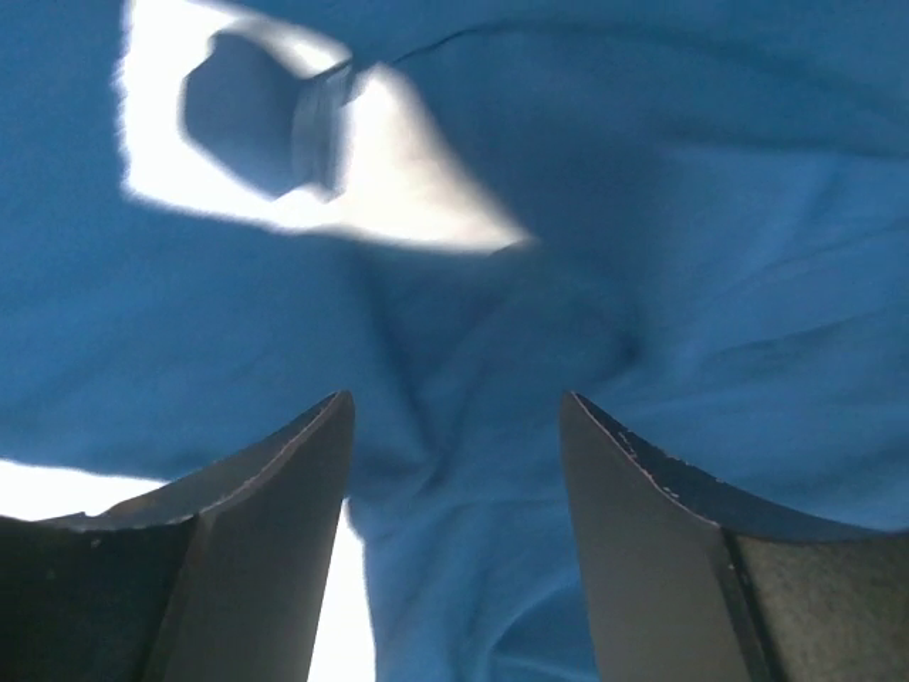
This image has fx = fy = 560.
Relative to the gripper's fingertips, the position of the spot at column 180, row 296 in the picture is higher.
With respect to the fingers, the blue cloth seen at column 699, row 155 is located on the right.
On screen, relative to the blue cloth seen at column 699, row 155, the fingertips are lower.
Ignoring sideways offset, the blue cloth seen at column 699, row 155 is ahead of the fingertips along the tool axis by 8.8 centimetres.
